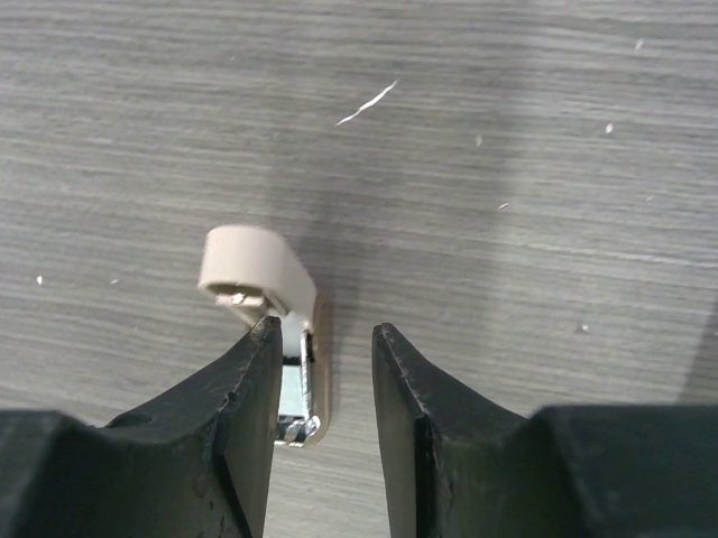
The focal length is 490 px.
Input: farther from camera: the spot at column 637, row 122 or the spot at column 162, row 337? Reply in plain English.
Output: The farther one is the spot at column 162, row 337.
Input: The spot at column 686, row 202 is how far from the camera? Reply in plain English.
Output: The spot at column 686, row 202 sits about 17.0 centimetres away.
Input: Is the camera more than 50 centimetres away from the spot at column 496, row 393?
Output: no
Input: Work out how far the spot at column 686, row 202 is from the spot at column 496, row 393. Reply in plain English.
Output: ~9.4 centimetres
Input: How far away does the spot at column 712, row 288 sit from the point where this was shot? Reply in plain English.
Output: It's roughly 17.4 centimetres from the lens.
